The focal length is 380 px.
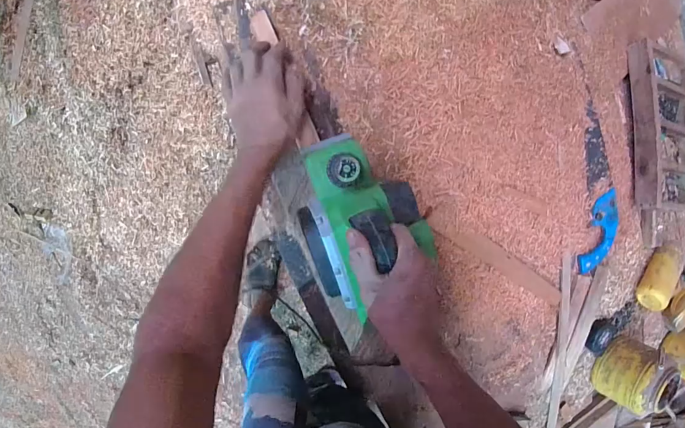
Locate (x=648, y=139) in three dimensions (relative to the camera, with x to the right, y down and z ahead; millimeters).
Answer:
(609, -144, 557)

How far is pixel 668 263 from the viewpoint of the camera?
0.624m

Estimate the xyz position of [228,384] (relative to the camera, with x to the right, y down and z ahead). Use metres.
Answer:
(-0.426, 0.624, 1.232)

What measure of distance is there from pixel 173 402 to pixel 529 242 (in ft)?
2.046

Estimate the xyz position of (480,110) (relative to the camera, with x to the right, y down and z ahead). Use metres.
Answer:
(0.236, -0.178, 0.599)

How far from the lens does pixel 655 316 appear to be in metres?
0.758

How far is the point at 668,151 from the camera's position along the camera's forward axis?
1.931 feet

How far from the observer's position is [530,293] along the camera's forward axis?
2.128 feet

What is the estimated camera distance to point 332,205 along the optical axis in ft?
1.475

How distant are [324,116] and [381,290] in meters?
0.303

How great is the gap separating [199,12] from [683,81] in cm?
101.5

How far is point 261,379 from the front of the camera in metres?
0.701

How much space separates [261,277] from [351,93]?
844mm

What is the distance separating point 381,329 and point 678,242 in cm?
89.9

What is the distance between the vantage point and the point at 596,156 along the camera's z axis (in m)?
0.615

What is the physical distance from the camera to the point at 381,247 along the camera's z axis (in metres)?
0.388

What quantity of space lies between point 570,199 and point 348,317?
1.557 ft

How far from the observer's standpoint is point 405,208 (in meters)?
0.459
